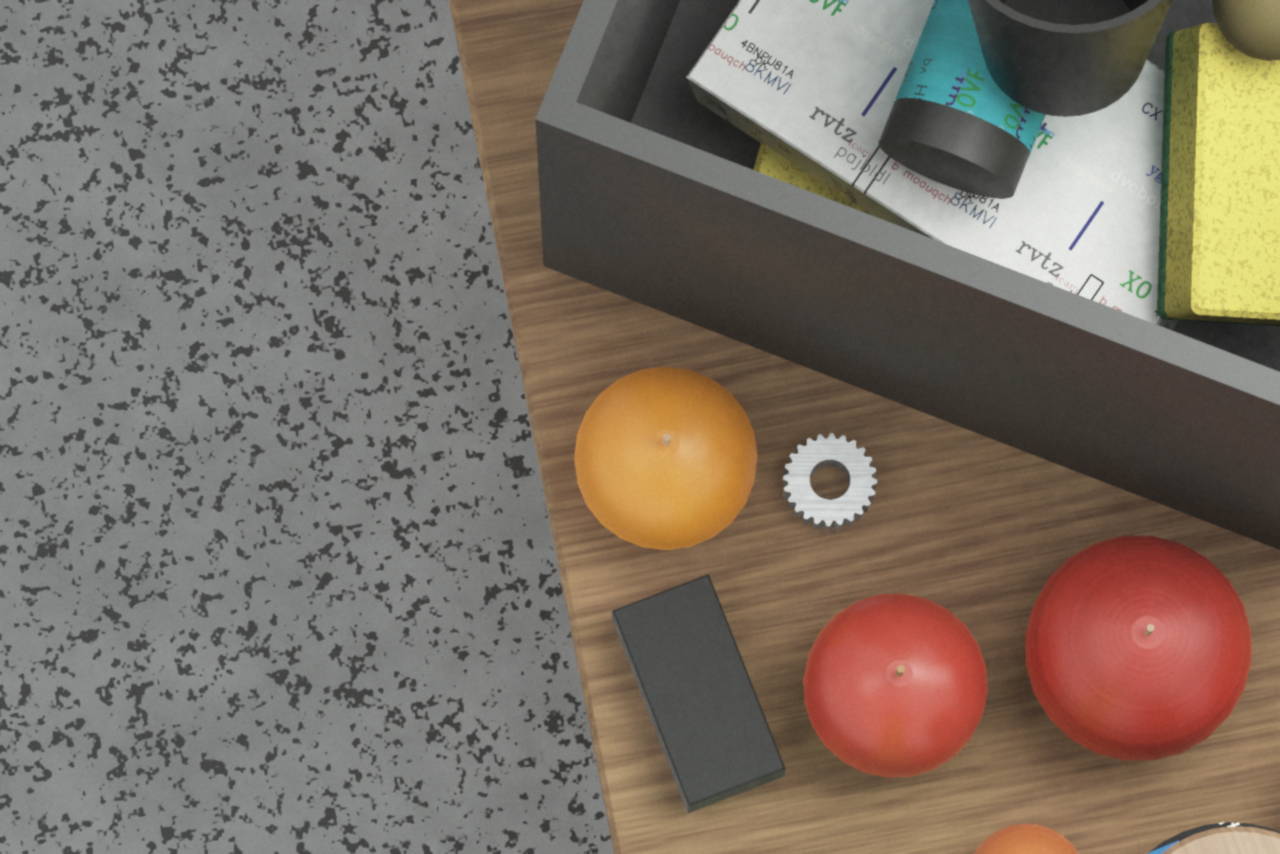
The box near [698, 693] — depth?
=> ~1.99 m
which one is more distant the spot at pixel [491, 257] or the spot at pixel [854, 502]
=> The spot at pixel [491, 257]
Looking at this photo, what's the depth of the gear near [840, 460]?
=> ~2.02 m
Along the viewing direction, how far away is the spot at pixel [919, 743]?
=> ~1.96 m
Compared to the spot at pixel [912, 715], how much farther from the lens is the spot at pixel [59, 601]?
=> ~0.96 m
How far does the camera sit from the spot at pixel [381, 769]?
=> ~2.90 m
